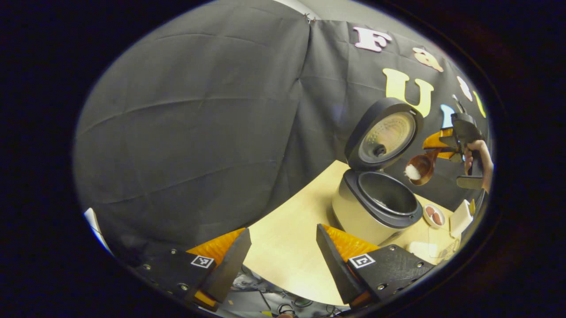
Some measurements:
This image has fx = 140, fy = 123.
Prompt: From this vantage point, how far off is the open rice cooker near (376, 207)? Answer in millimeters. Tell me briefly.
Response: It's about 250 millimeters away.

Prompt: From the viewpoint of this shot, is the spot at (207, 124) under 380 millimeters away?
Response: no

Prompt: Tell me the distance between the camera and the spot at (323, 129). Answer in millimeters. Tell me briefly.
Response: 871 millimeters, roughly.

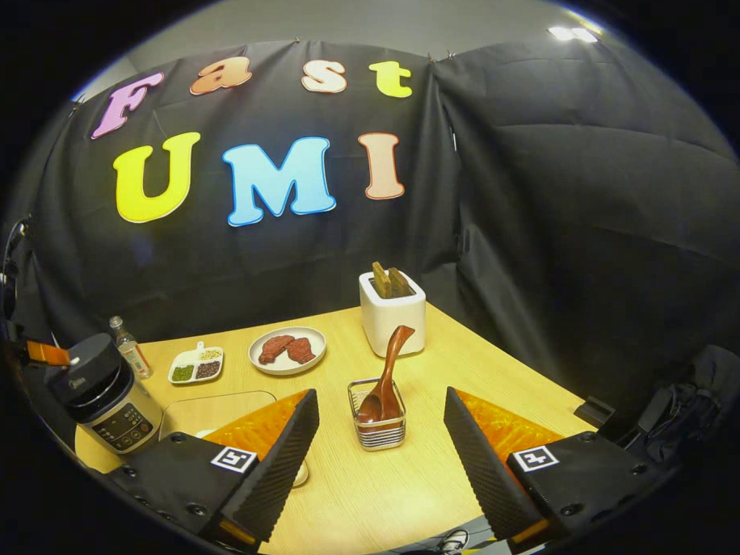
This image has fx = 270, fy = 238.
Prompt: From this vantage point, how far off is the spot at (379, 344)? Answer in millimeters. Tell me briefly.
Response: It's about 572 millimeters away.

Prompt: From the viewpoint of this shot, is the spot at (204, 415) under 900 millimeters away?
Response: yes

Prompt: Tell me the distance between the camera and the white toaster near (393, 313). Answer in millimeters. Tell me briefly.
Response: 538 millimeters, roughly.

